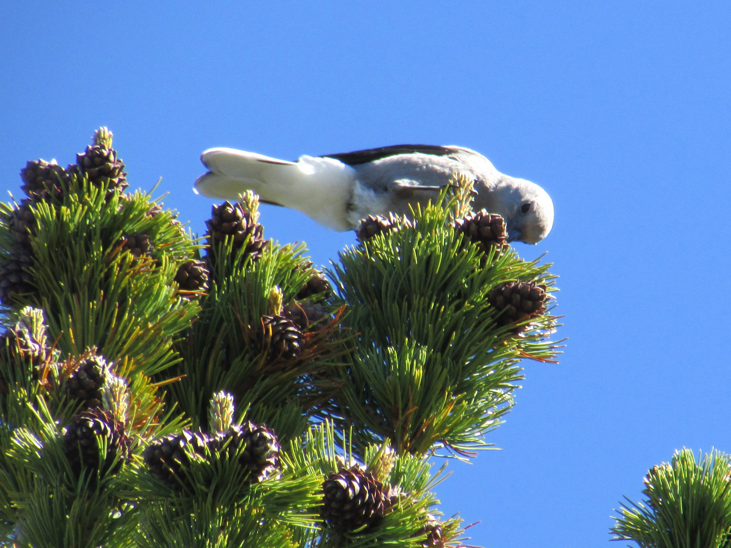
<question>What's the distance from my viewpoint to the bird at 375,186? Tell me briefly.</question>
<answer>The depth is 772 millimeters.</answer>
